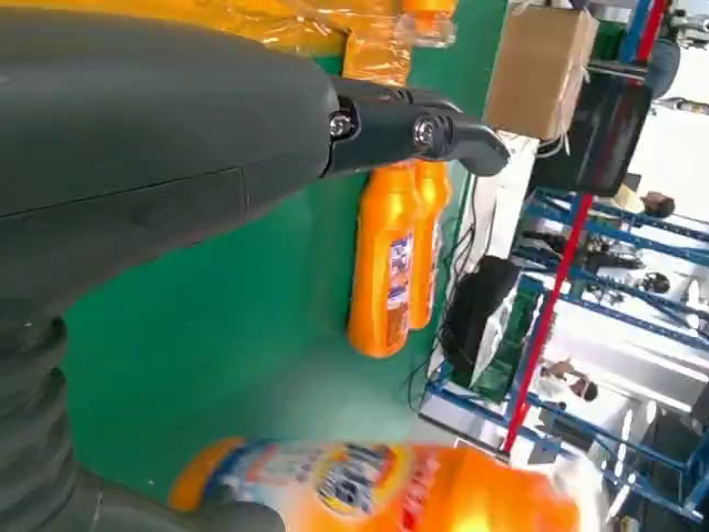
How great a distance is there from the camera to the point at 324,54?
0.45 meters

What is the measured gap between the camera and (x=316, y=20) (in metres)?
0.42

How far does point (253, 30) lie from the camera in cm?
37.3

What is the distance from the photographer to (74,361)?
1.090 feet

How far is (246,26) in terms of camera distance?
14.42 inches

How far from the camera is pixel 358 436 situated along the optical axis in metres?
0.86

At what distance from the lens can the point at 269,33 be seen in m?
0.39
